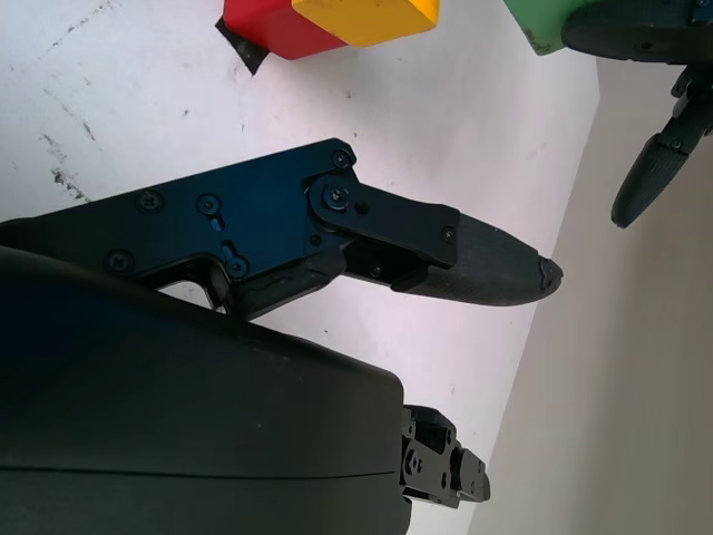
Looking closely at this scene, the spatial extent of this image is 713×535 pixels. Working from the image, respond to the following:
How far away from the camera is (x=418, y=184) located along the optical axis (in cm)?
37.9

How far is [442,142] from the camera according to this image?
406 mm

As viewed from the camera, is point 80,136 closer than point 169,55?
Yes

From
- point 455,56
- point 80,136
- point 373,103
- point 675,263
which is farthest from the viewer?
point 675,263

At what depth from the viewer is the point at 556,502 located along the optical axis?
806 mm

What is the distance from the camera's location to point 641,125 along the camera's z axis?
1.045 metres

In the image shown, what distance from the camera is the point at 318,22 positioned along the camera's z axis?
19.5cm

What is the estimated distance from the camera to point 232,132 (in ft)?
0.741

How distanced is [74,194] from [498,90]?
0.451 meters

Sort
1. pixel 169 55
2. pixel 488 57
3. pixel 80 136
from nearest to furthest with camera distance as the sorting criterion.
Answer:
pixel 80 136, pixel 169 55, pixel 488 57

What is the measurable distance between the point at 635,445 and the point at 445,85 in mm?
768

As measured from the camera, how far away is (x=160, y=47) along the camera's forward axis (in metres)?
0.192

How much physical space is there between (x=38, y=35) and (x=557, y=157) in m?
0.716

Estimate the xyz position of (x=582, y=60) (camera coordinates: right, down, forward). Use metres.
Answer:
(0.385, -0.371, 0.775)

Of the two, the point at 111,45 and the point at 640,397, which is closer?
the point at 111,45

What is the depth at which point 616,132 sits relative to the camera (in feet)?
3.495

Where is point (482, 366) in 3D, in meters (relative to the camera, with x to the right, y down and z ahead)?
(0.148, 0.124, 0.554)

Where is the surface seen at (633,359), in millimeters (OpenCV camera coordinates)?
(537, 183, 873)

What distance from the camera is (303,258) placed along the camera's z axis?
8.6 centimetres

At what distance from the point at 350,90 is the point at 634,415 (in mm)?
845

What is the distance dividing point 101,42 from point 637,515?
96.4cm

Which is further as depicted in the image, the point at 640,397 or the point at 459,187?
the point at 640,397

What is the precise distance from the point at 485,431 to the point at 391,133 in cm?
43.0
